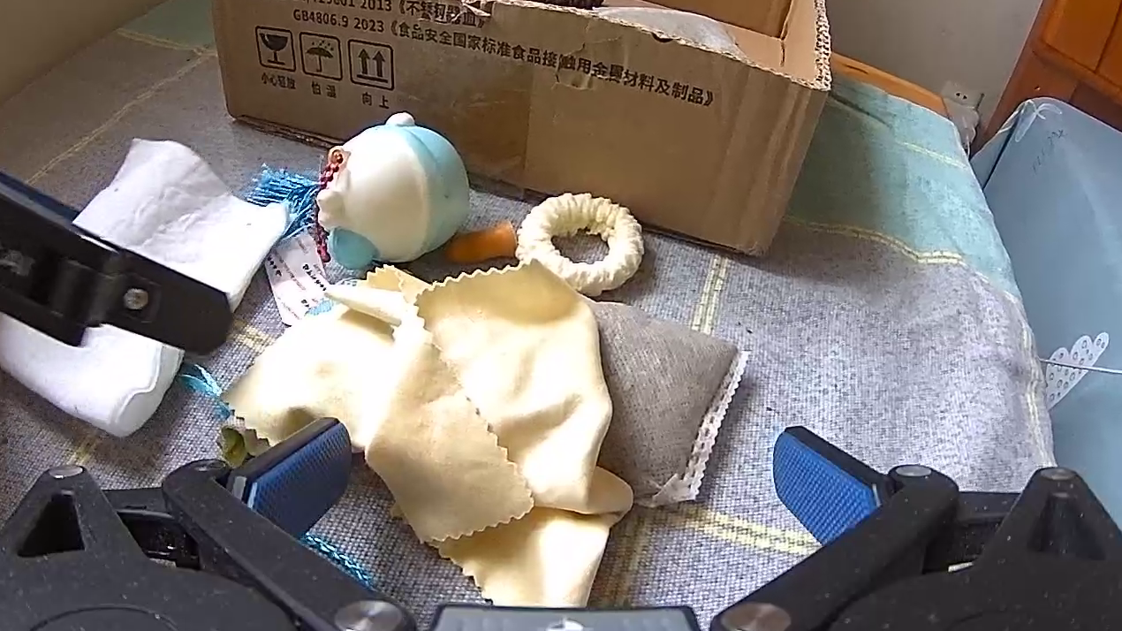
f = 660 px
(1) In a NumPy image array indexed as img[row, col] with row 0 at the top, is the row index of the cream scrunchie smaller than that of the grey pouch?
Solution: yes
(2) Suppose the blue-white plush toy was accidentally set down in the grey pouch's spot. To return it, should it go left or right in this view?
Solution: left
(3) From the viewpoint of someone facing the lens, which side is the cream scrunchie on when compared to the blue-white plush toy, right or left?
Solution: left
(4) If the picture were flipped upside down, would the grey pouch be above the blue-white plush toy?
Solution: yes
